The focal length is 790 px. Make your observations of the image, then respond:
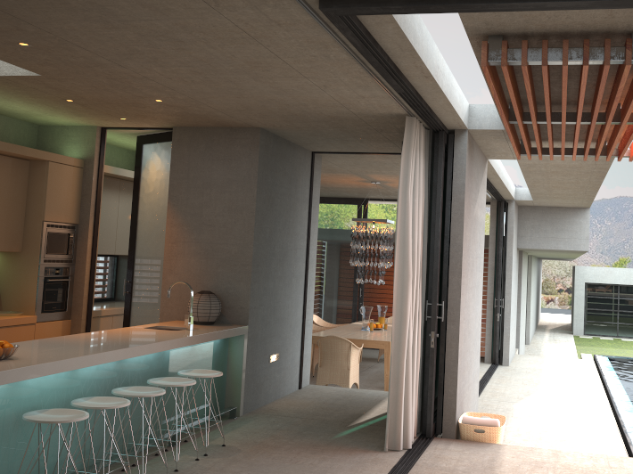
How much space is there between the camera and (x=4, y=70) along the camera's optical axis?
6.40 m

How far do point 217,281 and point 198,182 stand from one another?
1.07m

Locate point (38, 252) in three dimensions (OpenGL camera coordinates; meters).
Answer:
(-2.81, -0.15, -8.23)

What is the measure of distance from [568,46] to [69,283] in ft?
20.5

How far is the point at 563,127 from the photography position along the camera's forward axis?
6.11 m

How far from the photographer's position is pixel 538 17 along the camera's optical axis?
13.2ft

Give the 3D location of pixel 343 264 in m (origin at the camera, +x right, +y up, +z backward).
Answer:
(0.60, -0.59, -17.25)

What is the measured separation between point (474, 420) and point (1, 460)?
4239 mm

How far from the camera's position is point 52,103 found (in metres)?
7.56

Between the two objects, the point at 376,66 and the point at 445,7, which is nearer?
the point at 445,7

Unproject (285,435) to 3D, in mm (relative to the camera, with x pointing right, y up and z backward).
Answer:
(-274, -1805, -7335)

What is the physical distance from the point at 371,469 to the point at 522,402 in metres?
5.75

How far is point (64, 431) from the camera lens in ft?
18.3

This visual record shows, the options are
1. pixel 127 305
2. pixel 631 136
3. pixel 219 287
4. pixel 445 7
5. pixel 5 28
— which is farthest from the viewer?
pixel 127 305

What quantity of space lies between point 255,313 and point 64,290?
6.84 ft

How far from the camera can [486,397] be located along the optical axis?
38.2 ft

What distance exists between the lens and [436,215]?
7461 mm

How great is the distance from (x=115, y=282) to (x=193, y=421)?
3.98 metres

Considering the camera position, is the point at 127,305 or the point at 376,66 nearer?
the point at 376,66

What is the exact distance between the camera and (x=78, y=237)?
8.81 meters

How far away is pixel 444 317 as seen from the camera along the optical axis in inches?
299

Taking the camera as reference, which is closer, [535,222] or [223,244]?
[223,244]

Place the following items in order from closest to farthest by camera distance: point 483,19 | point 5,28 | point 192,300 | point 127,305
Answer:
point 483,19 → point 5,28 → point 192,300 → point 127,305
